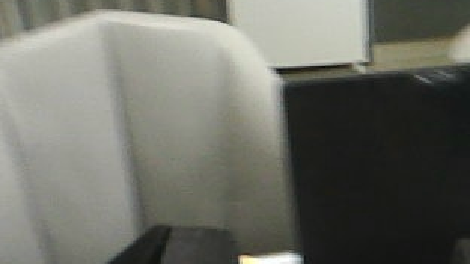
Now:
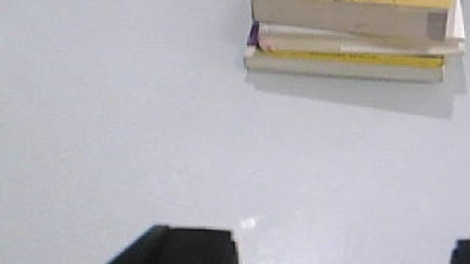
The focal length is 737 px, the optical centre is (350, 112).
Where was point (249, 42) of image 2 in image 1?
out of view
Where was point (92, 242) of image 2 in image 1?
out of view
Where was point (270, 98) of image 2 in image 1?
out of view
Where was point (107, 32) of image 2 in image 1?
out of view
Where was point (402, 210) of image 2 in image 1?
out of view
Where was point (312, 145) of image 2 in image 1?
out of view
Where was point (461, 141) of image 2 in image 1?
out of view
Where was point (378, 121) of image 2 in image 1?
out of view
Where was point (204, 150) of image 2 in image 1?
out of view
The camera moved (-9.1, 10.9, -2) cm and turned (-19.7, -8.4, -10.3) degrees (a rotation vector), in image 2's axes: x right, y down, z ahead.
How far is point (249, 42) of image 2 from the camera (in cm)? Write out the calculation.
Same point in image 1: out of view, so can't triangulate
Depth by eye ≈ 56.7 cm
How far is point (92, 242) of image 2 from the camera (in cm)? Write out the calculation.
Same point in image 1: out of view, so can't triangulate
Depth by eye ≈ 44.8 cm
